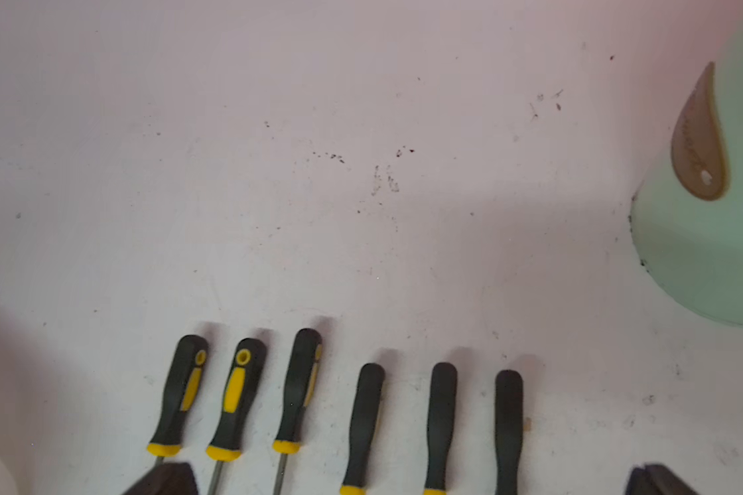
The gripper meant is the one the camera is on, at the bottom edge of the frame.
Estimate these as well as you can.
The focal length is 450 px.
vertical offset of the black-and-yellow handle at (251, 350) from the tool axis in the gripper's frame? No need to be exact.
Down 0.08 metres.
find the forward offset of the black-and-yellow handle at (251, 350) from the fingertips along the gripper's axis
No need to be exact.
Approx. 0.14 metres.
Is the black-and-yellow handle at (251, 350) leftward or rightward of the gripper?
Left.
